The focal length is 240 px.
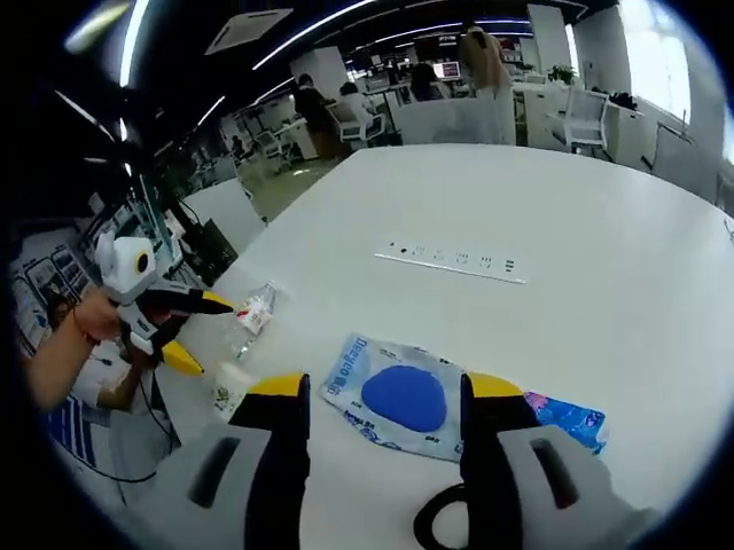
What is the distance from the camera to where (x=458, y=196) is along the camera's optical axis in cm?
54.4

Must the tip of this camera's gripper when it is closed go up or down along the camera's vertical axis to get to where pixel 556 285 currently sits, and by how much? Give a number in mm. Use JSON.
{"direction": "up", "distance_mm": 26}

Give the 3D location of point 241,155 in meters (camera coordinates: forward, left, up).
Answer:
(4.247, 3.035, 2.447)

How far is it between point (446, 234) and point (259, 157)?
5095 millimetres

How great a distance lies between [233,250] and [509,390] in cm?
226.5

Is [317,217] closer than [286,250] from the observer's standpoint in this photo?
No

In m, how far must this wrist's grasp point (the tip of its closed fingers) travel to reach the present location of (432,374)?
0.174

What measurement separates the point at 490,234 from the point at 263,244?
1.985 ft

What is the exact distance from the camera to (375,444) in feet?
0.779

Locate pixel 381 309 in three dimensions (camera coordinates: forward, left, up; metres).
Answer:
(0.383, -0.001, -0.068)

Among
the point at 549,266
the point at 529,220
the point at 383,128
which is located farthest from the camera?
the point at 383,128

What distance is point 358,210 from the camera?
62.5 cm

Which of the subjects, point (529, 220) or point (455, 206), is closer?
point (529, 220)

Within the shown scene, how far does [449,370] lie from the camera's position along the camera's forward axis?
27.1 centimetres

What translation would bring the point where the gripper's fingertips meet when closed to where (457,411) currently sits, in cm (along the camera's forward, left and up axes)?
(10.4, -7.6, -11.0)

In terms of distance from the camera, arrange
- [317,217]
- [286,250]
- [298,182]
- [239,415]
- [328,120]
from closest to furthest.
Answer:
[239,415] → [286,250] → [317,217] → [328,120] → [298,182]

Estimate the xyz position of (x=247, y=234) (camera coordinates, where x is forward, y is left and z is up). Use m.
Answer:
(1.978, 1.226, 0.302)

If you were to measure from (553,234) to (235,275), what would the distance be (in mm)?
775

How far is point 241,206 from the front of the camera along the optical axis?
1867 mm

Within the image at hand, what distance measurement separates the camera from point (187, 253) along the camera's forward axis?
53.7 centimetres

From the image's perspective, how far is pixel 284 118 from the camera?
4203 millimetres

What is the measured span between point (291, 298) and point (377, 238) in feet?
0.715

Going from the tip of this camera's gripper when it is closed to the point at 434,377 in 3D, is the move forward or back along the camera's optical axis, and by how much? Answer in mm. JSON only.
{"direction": "forward", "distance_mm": 143}

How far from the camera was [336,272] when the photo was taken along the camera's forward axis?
478 mm

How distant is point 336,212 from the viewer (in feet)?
2.140

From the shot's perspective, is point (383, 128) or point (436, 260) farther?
point (383, 128)

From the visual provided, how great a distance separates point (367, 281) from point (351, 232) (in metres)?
0.172
